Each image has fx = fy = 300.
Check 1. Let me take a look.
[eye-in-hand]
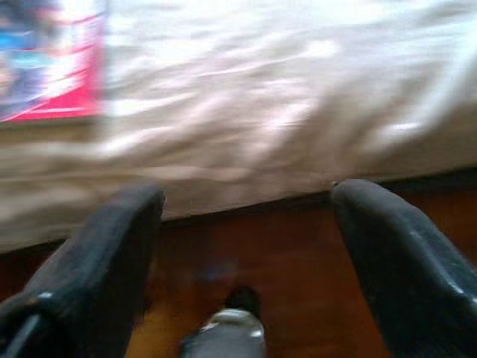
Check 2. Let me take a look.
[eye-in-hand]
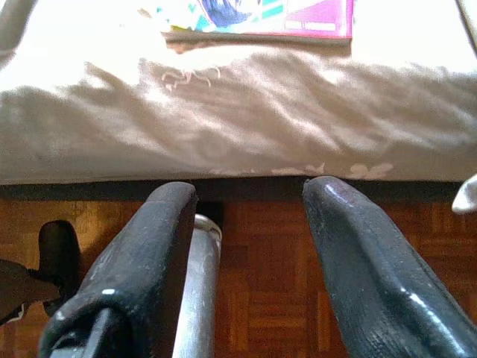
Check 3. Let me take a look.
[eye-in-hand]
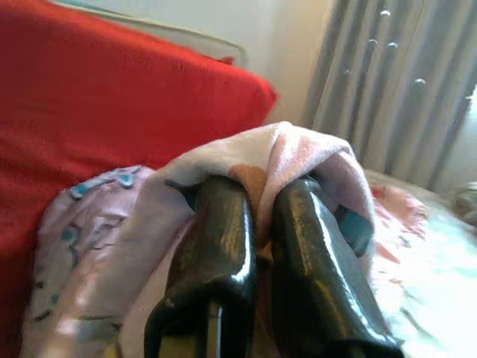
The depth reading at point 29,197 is 54.2 cm.
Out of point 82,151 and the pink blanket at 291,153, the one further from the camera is point 82,151.
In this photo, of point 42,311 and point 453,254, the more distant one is point 453,254.
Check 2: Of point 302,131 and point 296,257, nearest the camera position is point 302,131.
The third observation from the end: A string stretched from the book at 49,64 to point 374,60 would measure 33.5 cm.
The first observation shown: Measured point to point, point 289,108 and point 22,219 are 31.0 cm apart.
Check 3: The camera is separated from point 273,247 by 6.9 cm.
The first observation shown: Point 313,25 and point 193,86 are 15.0 cm apart.
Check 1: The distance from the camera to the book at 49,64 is 28.5 cm.
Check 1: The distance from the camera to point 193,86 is 30.2 cm.
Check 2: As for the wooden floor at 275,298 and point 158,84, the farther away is the wooden floor at 275,298.
